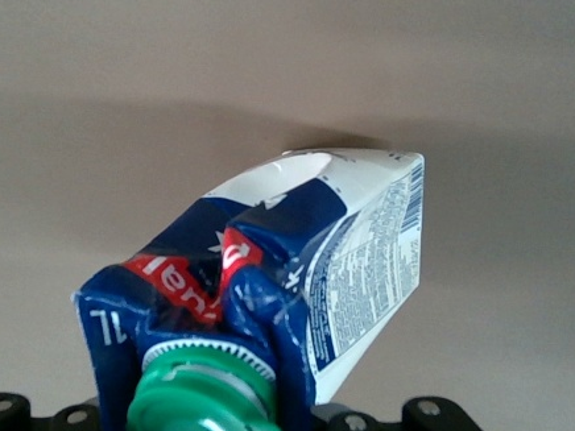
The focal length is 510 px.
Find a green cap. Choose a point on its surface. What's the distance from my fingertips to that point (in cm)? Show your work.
Where the fingertips would meet: at (221, 377), depth ≈ 16.4 cm
Green cap: at (201, 417), depth ≈ 9.3 cm
Ahead = object depth - fingertip depth = 9.3 - 16.4 = -7.1 cm
Right of the fingertips ≈ 0.1 cm
Down from the fingertips ≈ -1.8 cm
Distance = √(ahead² + right² + down²) = √((-7.1)² + 0.1² + (-1.8)²) = 7.3 cm
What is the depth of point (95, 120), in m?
0.282
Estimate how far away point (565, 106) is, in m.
0.251
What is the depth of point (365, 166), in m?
0.195
